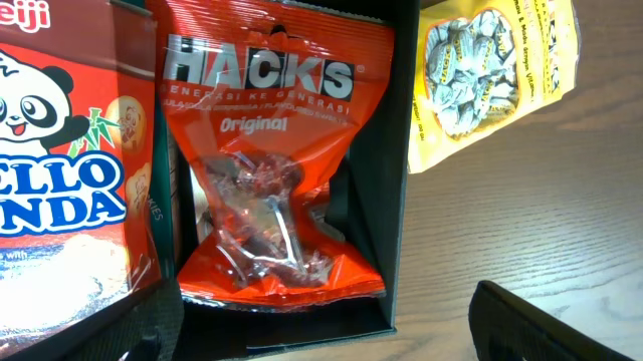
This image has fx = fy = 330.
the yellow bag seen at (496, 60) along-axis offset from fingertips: 171 millimeters
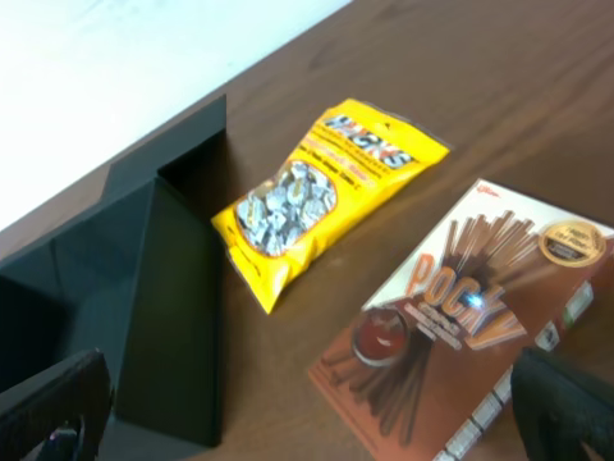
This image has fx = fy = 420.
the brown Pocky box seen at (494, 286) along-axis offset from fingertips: 96 millimeters
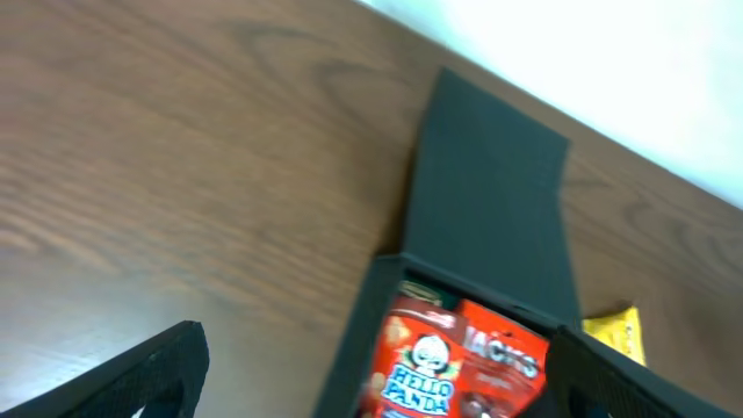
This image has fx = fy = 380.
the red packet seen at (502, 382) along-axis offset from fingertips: 163 millimeters
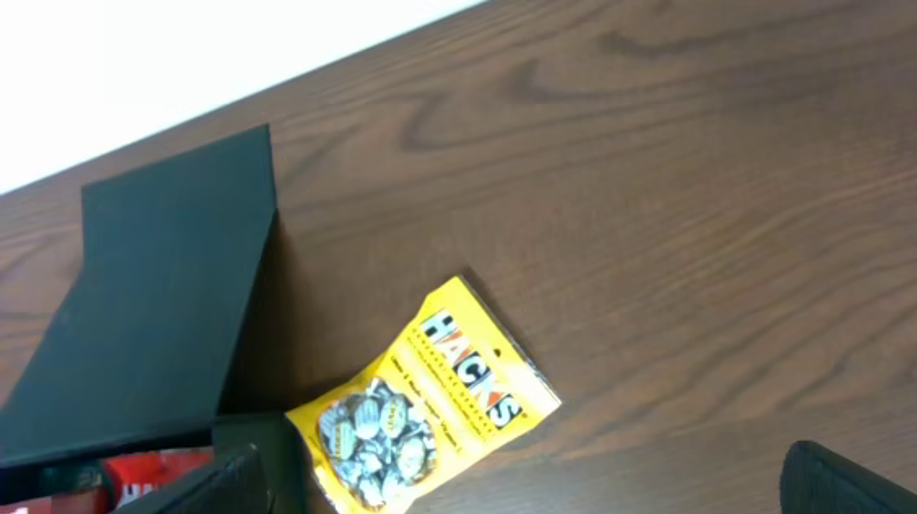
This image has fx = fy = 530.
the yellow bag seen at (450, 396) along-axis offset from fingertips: 216 millimeters
